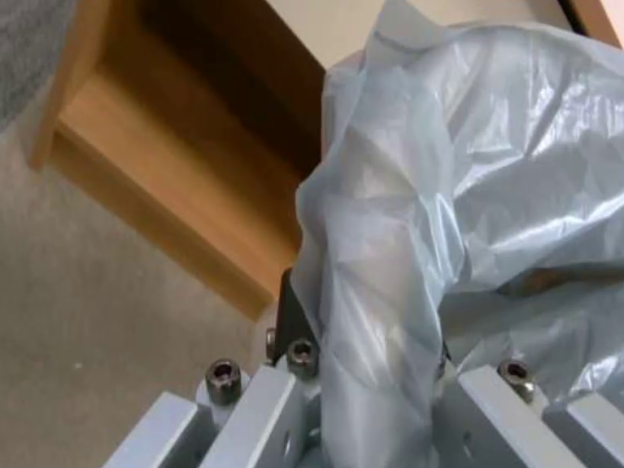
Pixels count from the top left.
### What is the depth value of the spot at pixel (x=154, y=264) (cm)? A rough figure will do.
46 centimetres

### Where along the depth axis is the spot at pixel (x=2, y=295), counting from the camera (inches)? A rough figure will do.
14 inches

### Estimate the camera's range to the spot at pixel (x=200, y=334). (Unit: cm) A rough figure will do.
47 centimetres

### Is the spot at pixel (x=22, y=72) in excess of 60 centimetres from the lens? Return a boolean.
false

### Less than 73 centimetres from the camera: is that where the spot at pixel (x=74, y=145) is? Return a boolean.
true

